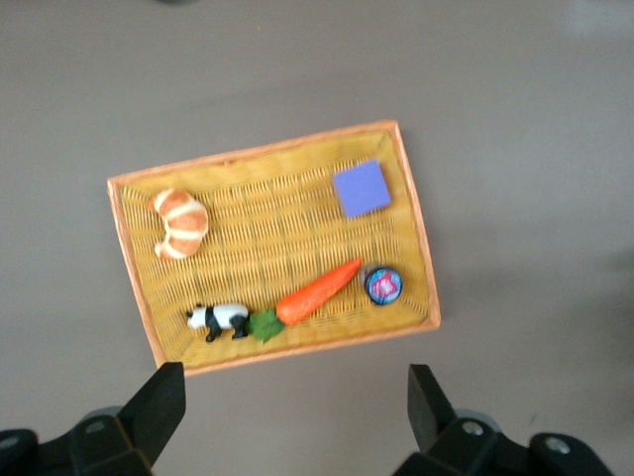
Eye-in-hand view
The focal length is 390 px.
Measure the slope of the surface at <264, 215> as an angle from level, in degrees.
0 deg

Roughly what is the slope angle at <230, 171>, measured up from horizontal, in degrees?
65 deg

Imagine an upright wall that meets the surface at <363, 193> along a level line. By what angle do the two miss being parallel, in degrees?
90 deg

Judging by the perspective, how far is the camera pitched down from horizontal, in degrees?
87 deg

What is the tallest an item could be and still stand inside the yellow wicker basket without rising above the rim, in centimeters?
6.2 centimetres

